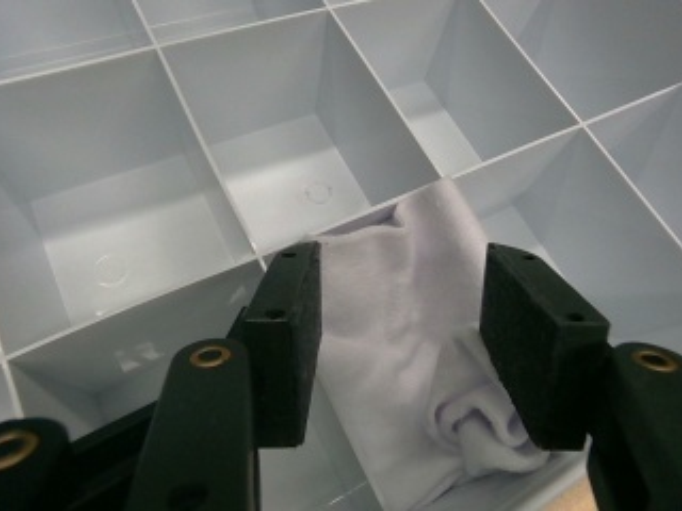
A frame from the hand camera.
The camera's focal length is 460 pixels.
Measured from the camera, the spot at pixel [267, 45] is 24.3 cm away.
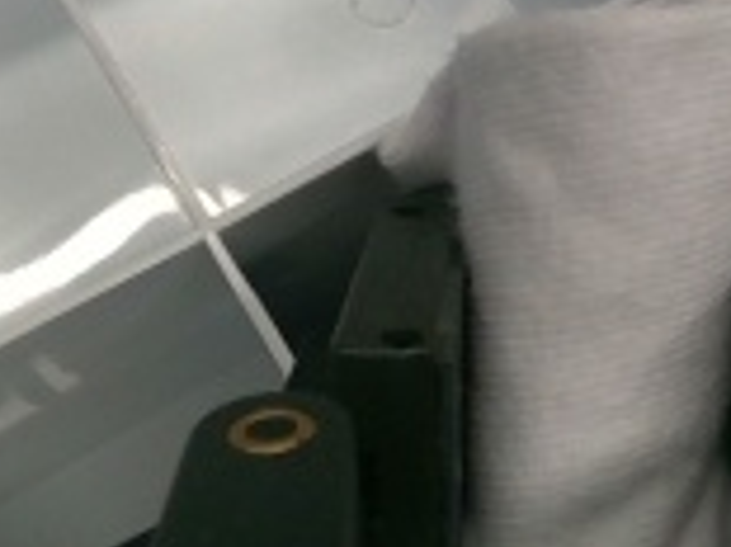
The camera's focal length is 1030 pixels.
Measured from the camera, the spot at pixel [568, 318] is 9.3 cm away.
